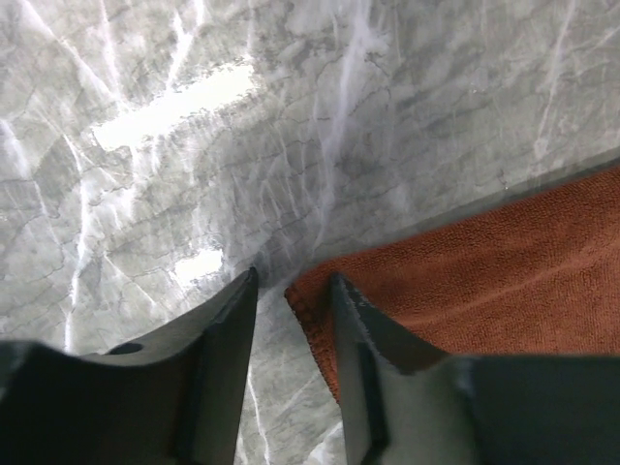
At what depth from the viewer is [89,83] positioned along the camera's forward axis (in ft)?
0.401

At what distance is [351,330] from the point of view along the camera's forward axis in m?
0.090

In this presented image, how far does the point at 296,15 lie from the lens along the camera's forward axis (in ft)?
0.384

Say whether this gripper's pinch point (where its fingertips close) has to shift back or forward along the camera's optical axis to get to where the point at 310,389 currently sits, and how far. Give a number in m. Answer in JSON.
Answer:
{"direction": "forward", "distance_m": 0.028}

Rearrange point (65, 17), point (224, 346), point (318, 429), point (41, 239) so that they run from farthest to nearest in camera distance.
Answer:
point (318, 429) > point (41, 239) > point (65, 17) > point (224, 346)

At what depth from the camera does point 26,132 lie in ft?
0.418

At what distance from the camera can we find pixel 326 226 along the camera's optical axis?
14.6 centimetres

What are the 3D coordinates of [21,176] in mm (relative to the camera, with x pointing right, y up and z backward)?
(-102, 21, -133)

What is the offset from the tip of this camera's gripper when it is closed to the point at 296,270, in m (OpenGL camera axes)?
(0.001, 0.003, -0.003)

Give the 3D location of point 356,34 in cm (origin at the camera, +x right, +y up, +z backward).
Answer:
(1.5, 6.4, -12.0)

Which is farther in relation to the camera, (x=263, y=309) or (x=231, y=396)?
(x=263, y=309)

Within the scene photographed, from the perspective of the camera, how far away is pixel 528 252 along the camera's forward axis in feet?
0.481

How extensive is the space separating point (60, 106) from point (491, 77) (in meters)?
0.144

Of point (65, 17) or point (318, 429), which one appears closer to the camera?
point (65, 17)

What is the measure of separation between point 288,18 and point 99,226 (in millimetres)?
100

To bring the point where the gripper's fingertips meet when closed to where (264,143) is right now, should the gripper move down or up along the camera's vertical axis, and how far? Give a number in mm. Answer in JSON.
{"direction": "up", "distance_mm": 49}

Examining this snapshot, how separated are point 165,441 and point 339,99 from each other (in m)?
0.109

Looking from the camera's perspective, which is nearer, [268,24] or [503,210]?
[268,24]

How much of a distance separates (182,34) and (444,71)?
0.085m

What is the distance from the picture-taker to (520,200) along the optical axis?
0.144 m

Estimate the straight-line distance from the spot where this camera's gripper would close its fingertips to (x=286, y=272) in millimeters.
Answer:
5

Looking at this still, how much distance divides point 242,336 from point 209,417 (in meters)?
0.038

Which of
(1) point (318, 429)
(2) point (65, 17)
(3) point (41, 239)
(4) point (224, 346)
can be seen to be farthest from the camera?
(1) point (318, 429)

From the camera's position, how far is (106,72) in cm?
12.1

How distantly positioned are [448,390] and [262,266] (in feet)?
0.394

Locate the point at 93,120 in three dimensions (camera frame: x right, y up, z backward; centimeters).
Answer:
(-7.3, 3.9, -12.7)

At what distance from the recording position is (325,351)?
0.163 m
